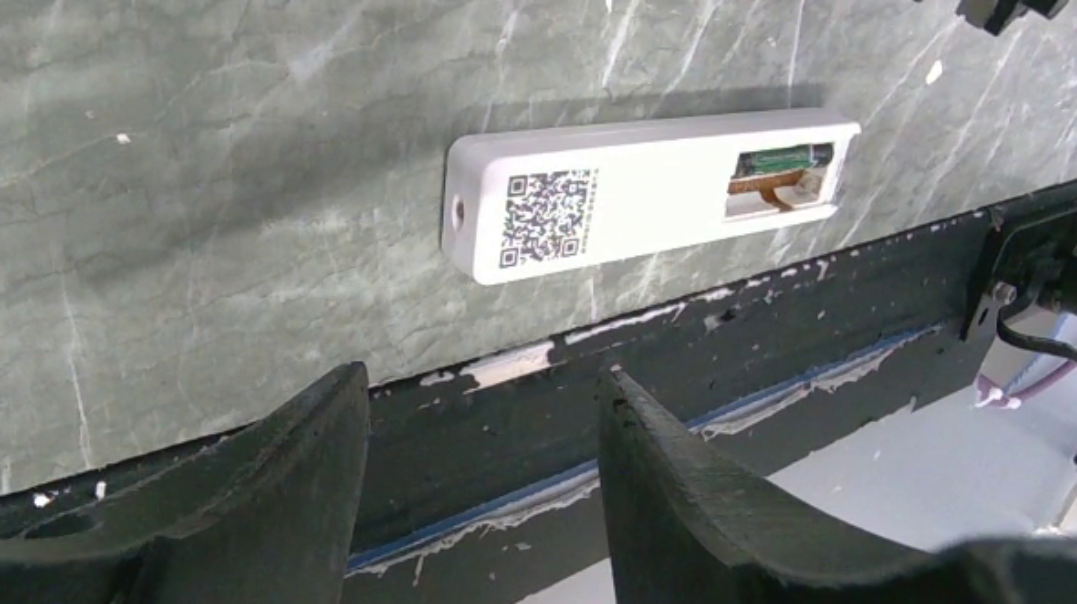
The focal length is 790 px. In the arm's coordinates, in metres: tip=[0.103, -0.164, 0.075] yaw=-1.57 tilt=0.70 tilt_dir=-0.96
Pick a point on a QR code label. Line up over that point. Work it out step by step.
QR code label: at (550, 197)
Spot straight below the gripper: (334, 246)
Error right in the image ≈ 0.050 m
Error up in the image ≈ 0.010 m
Image right, in the arm's axes = (cos(yaw), sin(yaw)) = (cos(-1.57), sin(-1.57)) = (0.001, -1.000)
Image up, in the arm's axes = (-sin(yaw), cos(yaw)) = (1.000, 0.001)
Move = error right × image right + error up × image up = 0.050 × (0.001, -1.000) + 0.010 × (1.000, 0.001) = (0.010, -0.050) m
Goal = tip + move = (0.103, -0.164) + (0.010, -0.050) = (0.113, -0.214) m
Length of the move = √(0.010² + (-0.050)²) = 0.051 m
Lined up before moving (within 0.02 m)? 0.051 ≥ 0.02, so no
